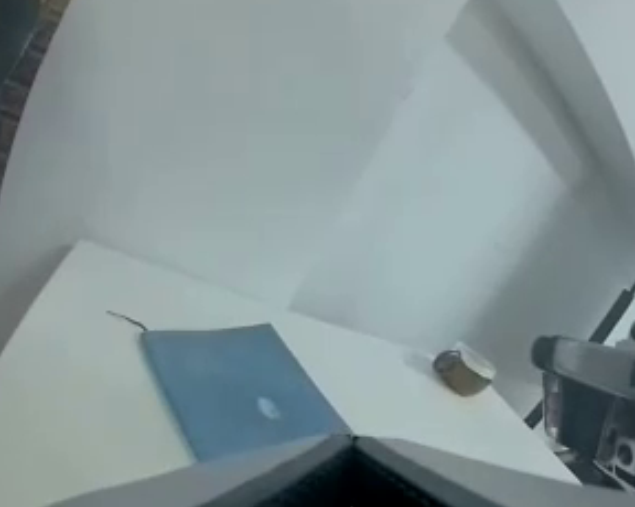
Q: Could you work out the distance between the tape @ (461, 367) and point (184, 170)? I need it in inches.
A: 20.2
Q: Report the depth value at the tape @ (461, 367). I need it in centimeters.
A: 51.3
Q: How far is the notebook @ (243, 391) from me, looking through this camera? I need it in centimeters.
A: 28.6
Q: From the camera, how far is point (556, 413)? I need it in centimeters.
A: 20.2
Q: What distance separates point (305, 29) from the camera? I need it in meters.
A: 0.349
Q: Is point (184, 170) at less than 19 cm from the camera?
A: no
